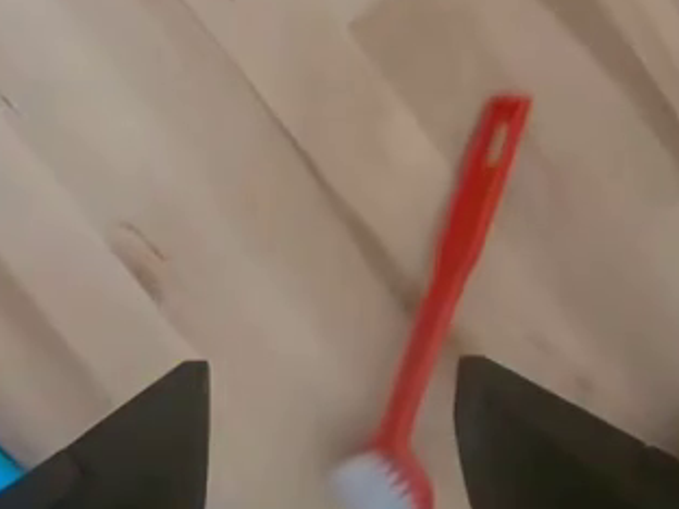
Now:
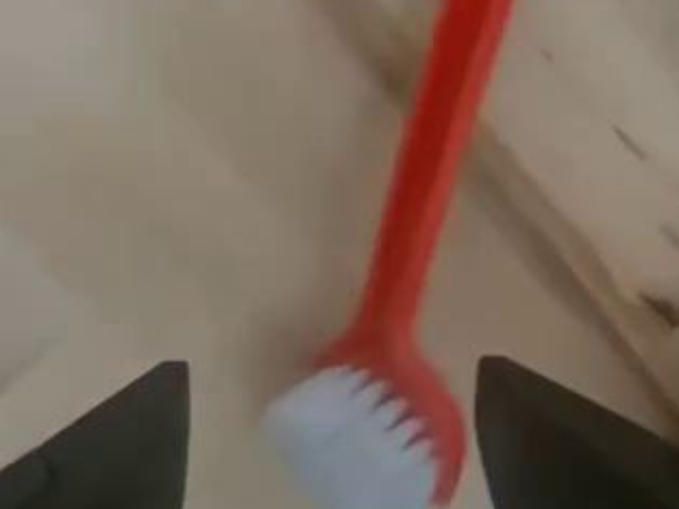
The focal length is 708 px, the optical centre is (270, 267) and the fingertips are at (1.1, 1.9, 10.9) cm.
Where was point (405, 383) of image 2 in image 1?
[402, 464]
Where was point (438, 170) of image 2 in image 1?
[421, 357]
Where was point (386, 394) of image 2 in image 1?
[391, 468]
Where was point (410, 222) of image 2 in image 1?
[405, 381]
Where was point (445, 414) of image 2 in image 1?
[422, 482]
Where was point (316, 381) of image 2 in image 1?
[355, 462]
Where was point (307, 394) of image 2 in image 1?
[350, 468]
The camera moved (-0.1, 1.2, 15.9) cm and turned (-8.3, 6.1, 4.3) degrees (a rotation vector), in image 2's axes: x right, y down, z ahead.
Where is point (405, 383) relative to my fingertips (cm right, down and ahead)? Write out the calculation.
In image 1: (402, 464)
Lens distortion: small
Corrected for the turn = (402, 464) rotated by (8.3, -6.1, -4.3) degrees = (333, 348)
Parallax in x = 333 − 405 = -72 px
Pixels from centre = 333 − 270 = 63 px
Depth = (focal length × move right − pixels from centre × move ahead) ÷ parallax = (708 × (-0.1) − 63 × 15.9) ÷ (-72) = (-70.8 − 1001.7) ÷ (-72) = -1072.5 ÷ (-72) = 14.9 cm
Right of the camera = (x − centre x) × depth ÷ focal length = (405 − 270) × 14.9 ÷ 708 = 2.8 cm
Down from the camera = (y − centre y) × depth ÷ focal length = (383 − 267) × 14.9 ÷ 708 = 2.4 cm
Offset = (right, down, depth) − fingertips = (2.8, 2.4, 14.9) − (1.1, 1.9, 10.9) = (1.7, 0.5, 4.0) cm
Would the fingertips close on that exact spot? no
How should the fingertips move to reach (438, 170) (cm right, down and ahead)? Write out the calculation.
In image 1: (421, 357)
Lens distortion: small
Corrected for the turn = (421, 357) rotated by (8.3, -6.1, -4.3) degrees = (345, 245)
Parallax in x = 345 − 438 = -93 px
Pixels from centre = 345 − 270 = 75 px
Depth = (focal length × move right − pixels from centre × move ahead) ÷ parallax = (708 × (-0.1) − 75 × 15.9) ÷ (-93) = (-70.8 − 1192.5) ÷ (-93) = -1263.3 ÷ (-93) = 13.6 cm
Right of the camera = (x − centre x) × depth ÷ focal length = (438 − 270) × 13.6 ÷ 708 = 3.2 cm
Down from the camera = (y − centre y) × depth ÷ focal length = (170 − 267) × 13.6 ÷ 708 = -1.9 cm
Offset = (right, down, depth) − fingertips = (3.2, -1.9, 13.6) − (1.1, 1.9, 10.9) = (2.1, -3.8, 2.7) cm
Would the fingertips close on that exact spot? no
